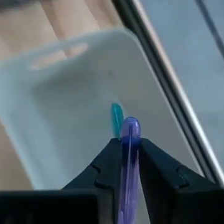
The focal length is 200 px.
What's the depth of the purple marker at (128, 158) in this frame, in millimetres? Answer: roughly 101 millimetres
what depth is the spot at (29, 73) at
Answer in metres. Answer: roughly 0.186 metres
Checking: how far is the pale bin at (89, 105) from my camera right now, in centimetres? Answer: roughly 24.3 centimetres
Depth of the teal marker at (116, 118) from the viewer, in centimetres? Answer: roughly 24.6 centimetres
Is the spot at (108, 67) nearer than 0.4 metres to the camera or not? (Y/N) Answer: Y
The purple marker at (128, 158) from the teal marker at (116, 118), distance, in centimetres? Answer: roughly 14.6 centimetres
